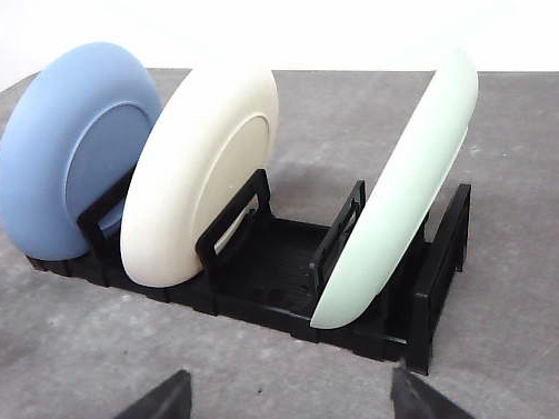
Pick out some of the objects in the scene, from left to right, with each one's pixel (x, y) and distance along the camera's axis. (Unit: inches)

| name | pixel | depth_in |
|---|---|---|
| cream plate | [219, 126] | 13.0 |
| black dish rack | [262, 268] | 17.8 |

